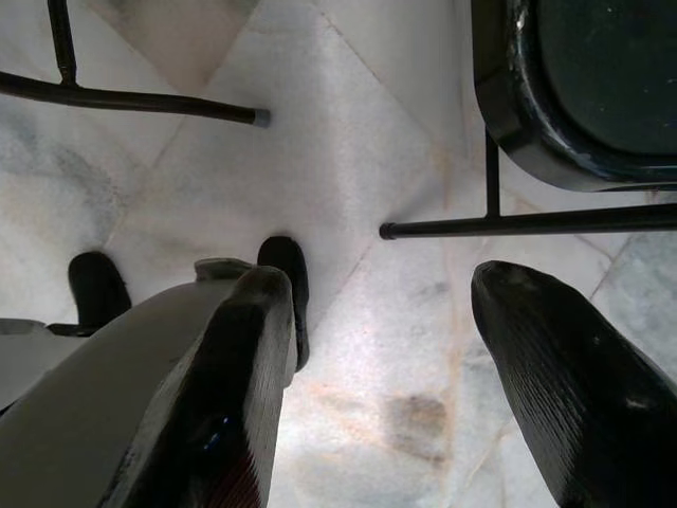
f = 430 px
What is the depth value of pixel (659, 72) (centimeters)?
21.3
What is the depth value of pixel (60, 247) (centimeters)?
63.1
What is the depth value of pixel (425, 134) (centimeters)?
63.2
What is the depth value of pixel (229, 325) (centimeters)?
7.1
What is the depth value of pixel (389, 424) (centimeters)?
65.9
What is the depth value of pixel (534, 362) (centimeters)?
7.2
